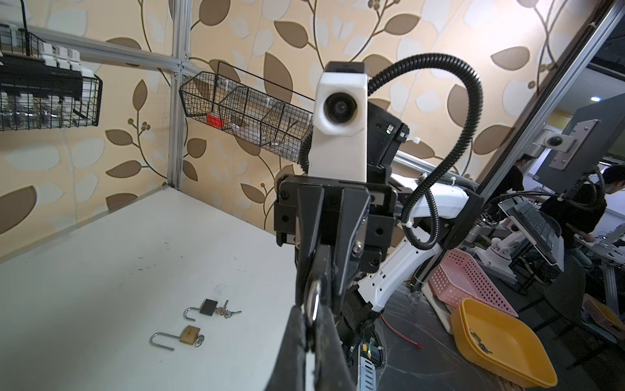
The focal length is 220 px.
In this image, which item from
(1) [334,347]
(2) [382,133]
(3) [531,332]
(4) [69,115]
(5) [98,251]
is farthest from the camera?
(3) [531,332]

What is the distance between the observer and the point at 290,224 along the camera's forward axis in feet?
0.63

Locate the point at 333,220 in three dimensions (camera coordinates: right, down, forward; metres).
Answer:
(0.015, 0.016, 0.150)

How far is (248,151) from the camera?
80.0 cm

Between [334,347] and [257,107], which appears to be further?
[257,107]

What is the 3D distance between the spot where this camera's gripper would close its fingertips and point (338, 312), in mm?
27

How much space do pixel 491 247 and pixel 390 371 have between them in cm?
96.6

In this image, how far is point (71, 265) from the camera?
494mm

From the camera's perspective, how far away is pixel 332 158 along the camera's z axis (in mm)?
172

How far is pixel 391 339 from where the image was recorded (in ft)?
1.98

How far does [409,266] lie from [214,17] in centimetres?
84.6

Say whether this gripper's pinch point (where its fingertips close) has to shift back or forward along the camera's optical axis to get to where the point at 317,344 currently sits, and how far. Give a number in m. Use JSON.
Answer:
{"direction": "back", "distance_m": 0.022}

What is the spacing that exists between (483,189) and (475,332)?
0.42m

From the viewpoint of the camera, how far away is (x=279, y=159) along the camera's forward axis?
2.569ft

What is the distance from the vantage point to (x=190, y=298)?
0.52 meters

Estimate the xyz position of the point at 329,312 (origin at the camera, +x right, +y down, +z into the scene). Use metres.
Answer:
(0.007, 0.044, 0.087)

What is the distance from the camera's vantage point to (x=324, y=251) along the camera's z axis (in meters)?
0.13

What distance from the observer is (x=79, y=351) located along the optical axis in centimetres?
38.2

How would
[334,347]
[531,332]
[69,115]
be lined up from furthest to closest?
[531,332]
[69,115]
[334,347]

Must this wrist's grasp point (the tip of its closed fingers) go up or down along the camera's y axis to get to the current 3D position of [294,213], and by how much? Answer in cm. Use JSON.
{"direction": "up", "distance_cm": 3.6}

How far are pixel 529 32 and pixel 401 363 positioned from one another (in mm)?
822

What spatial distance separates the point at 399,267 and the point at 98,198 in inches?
33.08

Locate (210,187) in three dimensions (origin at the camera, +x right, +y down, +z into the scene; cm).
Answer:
(-41.7, -3.1, 89.2)

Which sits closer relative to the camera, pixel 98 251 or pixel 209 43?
pixel 98 251

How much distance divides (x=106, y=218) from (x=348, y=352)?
2.458ft

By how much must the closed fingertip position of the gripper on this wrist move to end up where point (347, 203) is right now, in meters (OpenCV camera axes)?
(0.025, -0.046, 0.057)

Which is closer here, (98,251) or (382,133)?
(382,133)
